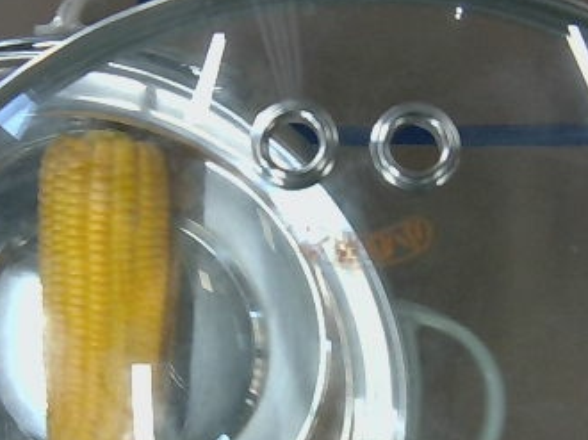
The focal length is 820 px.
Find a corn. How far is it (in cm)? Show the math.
Position in the image: (104, 182)
Opposite edges: (45, 346), (163, 346)
Size in the image = 163 - 45 = 118 px
True size ≈ 4.4 cm
Depth = focal length · true size / size in the image = 820 · 4.4 / 118 = 30.6 cm
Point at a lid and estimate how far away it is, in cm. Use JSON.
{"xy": [259, 191], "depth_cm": 28.8}
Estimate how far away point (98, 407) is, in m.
0.32
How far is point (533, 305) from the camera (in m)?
0.42
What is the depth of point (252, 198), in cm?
29.9
